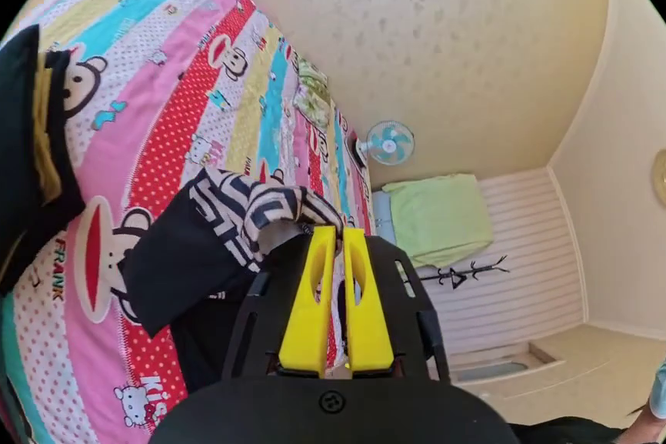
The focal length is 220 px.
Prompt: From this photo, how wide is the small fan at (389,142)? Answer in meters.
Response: ~0.33 metres

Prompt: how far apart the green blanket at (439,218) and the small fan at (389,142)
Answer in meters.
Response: ~1.15 metres

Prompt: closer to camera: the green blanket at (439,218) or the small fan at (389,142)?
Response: the small fan

